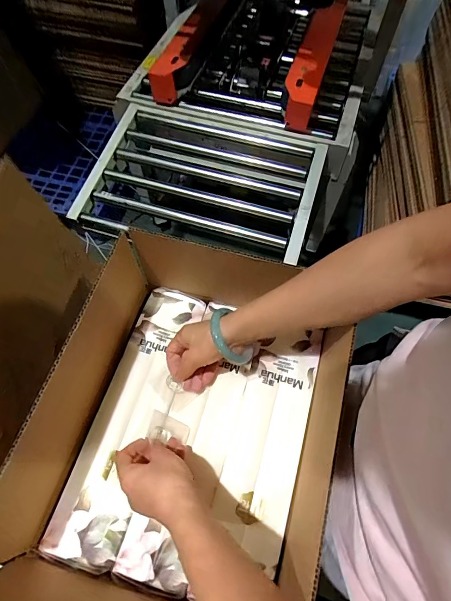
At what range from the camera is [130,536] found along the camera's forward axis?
40.9 cm

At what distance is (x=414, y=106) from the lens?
0.987 meters

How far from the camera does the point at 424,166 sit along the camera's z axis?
0.913m

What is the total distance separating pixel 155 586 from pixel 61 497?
0.479 ft

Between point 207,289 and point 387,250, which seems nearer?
point 387,250

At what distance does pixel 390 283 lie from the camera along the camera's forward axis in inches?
12.36

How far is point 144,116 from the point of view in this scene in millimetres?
1035

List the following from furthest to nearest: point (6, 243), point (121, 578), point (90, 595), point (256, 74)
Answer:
point (256, 74), point (6, 243), point (121, 578), point (90, 595)

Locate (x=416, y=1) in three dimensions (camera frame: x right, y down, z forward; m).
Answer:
(0.742, -1.161, 1.388)

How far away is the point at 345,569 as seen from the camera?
0.344 metres

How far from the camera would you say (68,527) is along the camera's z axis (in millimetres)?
412

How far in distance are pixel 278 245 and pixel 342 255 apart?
54.1 cm

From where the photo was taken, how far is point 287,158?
3.190 ft

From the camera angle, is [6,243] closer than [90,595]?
No

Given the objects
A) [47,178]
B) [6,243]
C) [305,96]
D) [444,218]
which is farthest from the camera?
[47,178]

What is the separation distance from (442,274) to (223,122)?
2.926 ft

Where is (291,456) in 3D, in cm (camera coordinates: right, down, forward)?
(8.3, 19.5, 44.8)

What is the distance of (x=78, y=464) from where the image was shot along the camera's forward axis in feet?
1.450

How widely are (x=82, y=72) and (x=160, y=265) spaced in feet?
4.873

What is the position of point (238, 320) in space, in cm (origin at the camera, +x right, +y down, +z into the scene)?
(1.4, 2.2, 39.1)

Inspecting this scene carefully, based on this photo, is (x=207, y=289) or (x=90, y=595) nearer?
(x=90, y=595)

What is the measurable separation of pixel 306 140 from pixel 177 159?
0.390 m

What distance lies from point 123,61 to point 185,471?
5.378 ft
